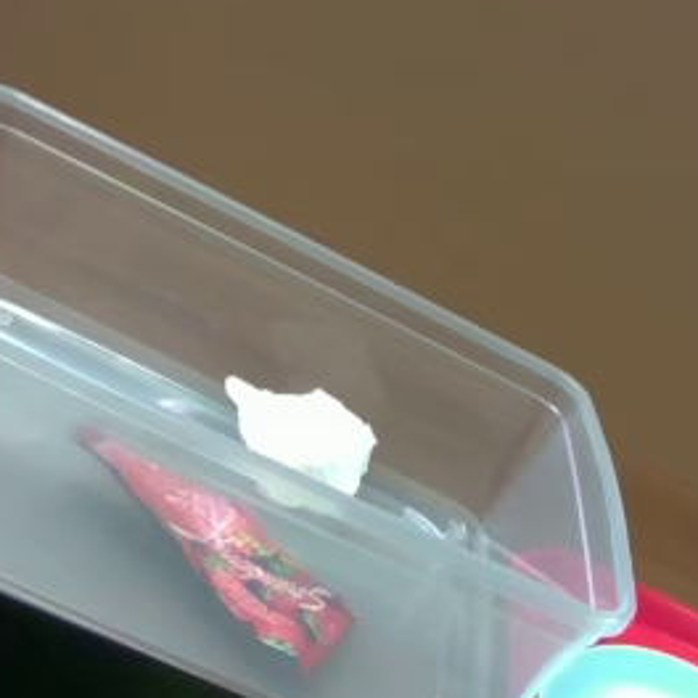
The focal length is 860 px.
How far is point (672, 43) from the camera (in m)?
0.525
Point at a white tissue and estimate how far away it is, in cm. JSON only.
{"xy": [302, 432], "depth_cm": 37.6}
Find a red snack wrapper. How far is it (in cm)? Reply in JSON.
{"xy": [297, 617], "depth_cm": 27.8}
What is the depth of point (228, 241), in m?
0.399
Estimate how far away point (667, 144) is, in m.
0.553
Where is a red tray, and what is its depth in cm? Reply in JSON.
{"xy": [672, 630], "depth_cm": 46.7}
